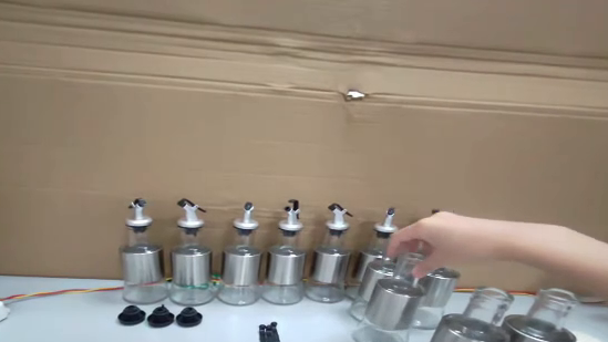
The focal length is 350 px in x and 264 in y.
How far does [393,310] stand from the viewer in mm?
354

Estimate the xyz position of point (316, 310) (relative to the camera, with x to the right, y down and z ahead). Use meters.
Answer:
(0.020, 0.254, 0.444)

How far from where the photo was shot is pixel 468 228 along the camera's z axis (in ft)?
0.970

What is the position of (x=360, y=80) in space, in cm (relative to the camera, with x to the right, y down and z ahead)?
(6.6, -13.5, 49.7)

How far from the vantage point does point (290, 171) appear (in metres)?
0.505

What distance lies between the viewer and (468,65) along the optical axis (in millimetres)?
506

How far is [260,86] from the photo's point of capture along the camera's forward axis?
47.7 cm

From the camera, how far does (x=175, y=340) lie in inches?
13.15

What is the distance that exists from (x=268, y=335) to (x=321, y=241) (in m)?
0.196

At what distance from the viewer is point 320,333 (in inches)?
14.72

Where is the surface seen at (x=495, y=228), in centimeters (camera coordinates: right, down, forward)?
(15.1, 6.2, 28.6)

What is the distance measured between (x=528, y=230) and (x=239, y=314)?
1.124 feet

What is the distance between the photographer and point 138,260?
418 millimetres

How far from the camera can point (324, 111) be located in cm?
49.0
